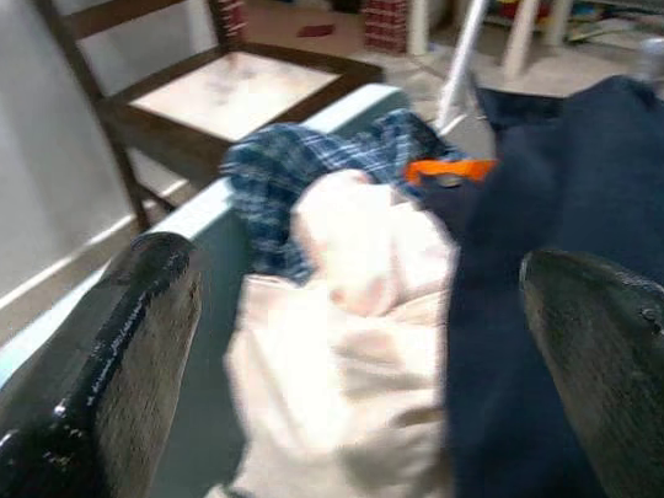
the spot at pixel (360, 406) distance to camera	15.6 cm
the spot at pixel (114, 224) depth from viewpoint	115.4 cm
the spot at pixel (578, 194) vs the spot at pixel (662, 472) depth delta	7.7 cm
